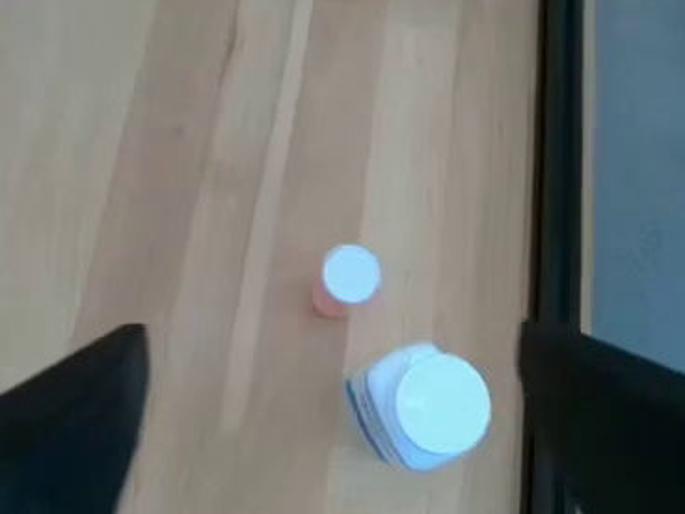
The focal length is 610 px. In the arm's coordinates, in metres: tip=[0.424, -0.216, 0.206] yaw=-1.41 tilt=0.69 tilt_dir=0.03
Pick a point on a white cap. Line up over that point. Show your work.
White cap: pixel (347, 278)
Going straight down, the gripper lands at: (261, 423)
Error right in the picture: about 0.033 m
Error up in the picture: about 0.059 m
Picture right, in the arm's axes = (cos(yaw), sin(yaw)) = (cos(-1.41), sin(-1.41)) = (0.160, -0.987)
Picture up, in the arm's axes = (-sin(yaw), cos(yaw)) = (0.987, 0.160)
Move = error right * picture right + error up * picture up = 0.033 * (0.160, -0.987) + 0.059 * (0.987, 0.160) = (0.064, -0.023) m
Target = tip + move = (0.424, -0.216) + (0.064, -0.023) = (0.488, -0.239) m
Distance to move = sqrt(0.064^2 + (-0.023)^2) = 0.068 m
Already lined up (within 0.02 m)? 0.068 >= 0.02, so no
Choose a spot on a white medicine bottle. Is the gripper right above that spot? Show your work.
White medicine bottle: pixel (419, 408)
Going straight down, the gripper lands at: (261, 423)
Error right in the picture: about 0.056 m
Error up in the picture: about 0.001 m
Picture right, in the arm's axes = (cos(yaw), sin(yaw)) = (cos(-1.41), sin(-1.41)) = (0.160, -0.987)
Picture up, in the arm's axes = (-sin(yaw), cos(yaw)) = (0.987, 0.160)
Move = error right * picture right + error up * picture up = 0.056 * (0.160, -0.987) + 0.001 * (0.987, 0.160) = (0.010, -0.055) m
Target = tip + move = (0.424, -0.216) + (0.010, -0.055) = (0.434, -0.271) m
Distance to move = sqrt(0.010^2 + (-0.055)^2) = 0.056 m
Lined up (within 0.02 m)? 0.056 >= 0.02, so no
